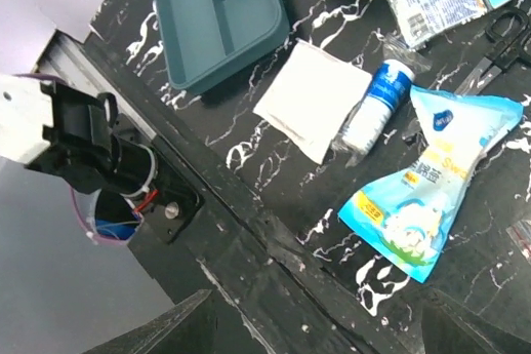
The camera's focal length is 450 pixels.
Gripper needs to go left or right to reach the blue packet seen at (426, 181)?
right
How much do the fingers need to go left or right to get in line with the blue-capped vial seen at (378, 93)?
right: 0.055 metres
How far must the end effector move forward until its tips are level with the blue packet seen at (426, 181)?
about 0.182 metres
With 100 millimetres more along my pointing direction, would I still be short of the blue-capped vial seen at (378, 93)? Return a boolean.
true
